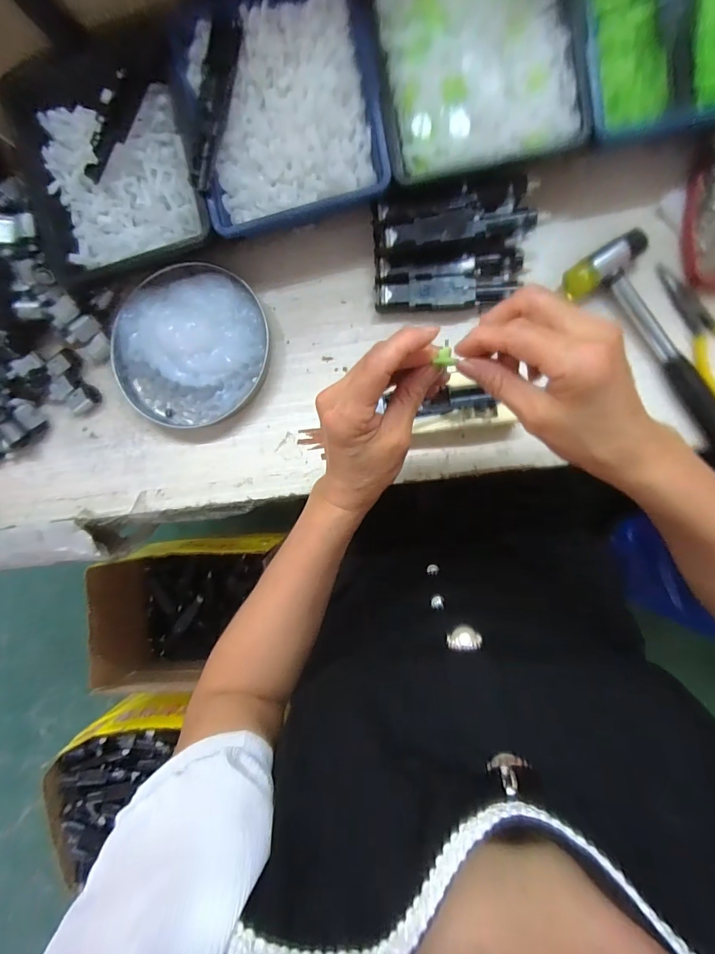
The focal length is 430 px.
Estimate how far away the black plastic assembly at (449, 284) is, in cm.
35.8
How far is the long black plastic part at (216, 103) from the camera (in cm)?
33.0
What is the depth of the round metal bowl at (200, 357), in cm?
37.9
